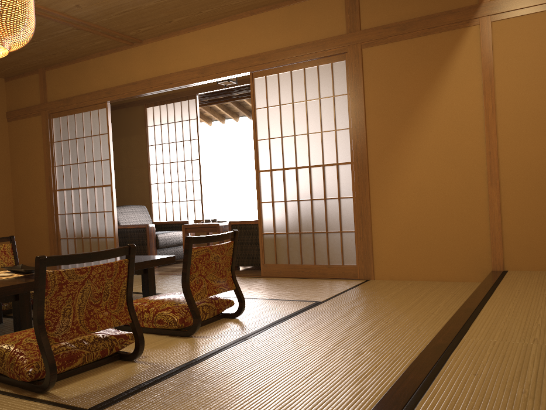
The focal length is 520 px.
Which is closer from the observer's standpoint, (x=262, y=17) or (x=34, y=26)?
(x=34, y=26)

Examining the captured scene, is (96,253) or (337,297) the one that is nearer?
(96,253)

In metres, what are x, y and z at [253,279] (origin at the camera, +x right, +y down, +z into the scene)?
(-0.19, 0.69, 4.82)

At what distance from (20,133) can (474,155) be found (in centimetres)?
546

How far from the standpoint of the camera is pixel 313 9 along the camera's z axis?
15.0ft

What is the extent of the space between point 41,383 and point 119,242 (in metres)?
4.36

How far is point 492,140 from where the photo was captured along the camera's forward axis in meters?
3.88

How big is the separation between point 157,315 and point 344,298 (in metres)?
1.38

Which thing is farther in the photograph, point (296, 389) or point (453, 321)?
point (453, 321)

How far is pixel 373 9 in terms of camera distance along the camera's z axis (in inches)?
169

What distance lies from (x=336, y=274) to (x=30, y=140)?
4.35m

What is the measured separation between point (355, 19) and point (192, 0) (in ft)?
4.66

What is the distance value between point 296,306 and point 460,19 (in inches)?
97.8

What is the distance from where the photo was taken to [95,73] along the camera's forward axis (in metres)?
5.90

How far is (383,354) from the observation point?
230 centimetres

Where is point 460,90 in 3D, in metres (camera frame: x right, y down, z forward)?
(1.43, -0.87, 3.98)

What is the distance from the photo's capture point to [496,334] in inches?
85.8

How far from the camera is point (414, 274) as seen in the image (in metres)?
4.21

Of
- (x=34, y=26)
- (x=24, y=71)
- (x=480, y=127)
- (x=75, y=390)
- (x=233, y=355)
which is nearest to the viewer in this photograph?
(x=75, y=390)

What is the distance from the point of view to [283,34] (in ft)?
15.5

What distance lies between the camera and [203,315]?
9.82ft

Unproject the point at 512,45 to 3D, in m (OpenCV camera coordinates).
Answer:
(1.75, -1.16, 3.80)

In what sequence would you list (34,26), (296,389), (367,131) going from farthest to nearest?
(367,131) > (34,26) > (296,389)
